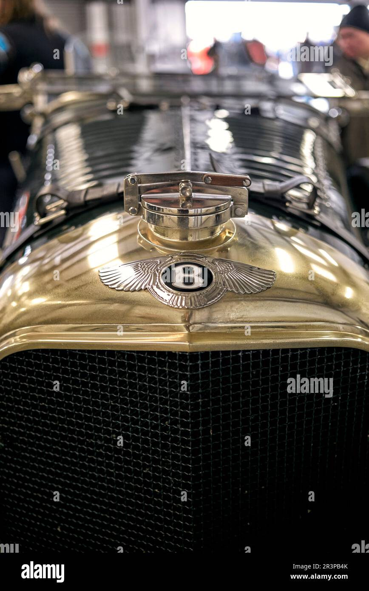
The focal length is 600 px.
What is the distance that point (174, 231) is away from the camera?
121 centimetres

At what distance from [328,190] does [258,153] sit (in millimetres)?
232

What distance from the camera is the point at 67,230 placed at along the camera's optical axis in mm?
1381

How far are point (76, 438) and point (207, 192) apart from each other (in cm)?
59

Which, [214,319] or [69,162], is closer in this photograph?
[214,319]

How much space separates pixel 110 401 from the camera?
123 centimetres

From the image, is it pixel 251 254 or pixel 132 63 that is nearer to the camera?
pixel 251 254

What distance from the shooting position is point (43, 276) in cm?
124

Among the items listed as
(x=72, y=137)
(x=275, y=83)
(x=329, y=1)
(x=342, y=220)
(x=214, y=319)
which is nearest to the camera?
(x=214, y=319)

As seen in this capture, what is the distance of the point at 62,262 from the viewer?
1257 millimetres

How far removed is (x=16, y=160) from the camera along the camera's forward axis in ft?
8.73

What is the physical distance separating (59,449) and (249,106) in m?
1.34

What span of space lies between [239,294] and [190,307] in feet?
0.33

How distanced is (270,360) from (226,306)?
142 mm

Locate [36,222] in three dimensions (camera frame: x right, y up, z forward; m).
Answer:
(-0.36, 0.18, 1.45)

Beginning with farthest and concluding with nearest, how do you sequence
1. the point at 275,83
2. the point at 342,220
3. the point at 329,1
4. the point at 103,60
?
the point at 329,1, the point at 103,60, the point at 275,83, the point at 342,220

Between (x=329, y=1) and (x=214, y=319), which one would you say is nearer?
(x=214, y=319)

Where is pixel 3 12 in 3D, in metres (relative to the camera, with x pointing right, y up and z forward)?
(-0.88, 1.37, 2.91)

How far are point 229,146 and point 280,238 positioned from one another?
57 centimetres

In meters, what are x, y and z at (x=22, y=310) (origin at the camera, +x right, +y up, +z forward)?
(-0.32, -0.03, 1.21)

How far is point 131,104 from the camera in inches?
82.4

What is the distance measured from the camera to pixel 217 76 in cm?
236

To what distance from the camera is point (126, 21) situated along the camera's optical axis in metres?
9.35
